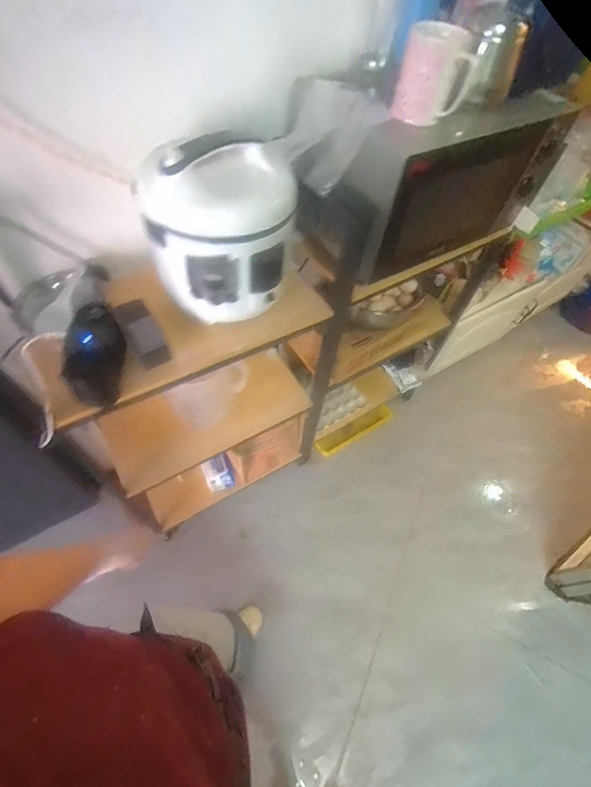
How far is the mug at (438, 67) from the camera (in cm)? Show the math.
Endpoints: (449, 23), (423, 127)
Physical span ≈ 16.6 cm
Apparent span = √((449 - 423)² + (127 - 23)²) = 107 px
Focal length ≈ 370 px
Distance = focal length × physical span / apparent span = 370 × 16.6 / 107 = 57.4 cm
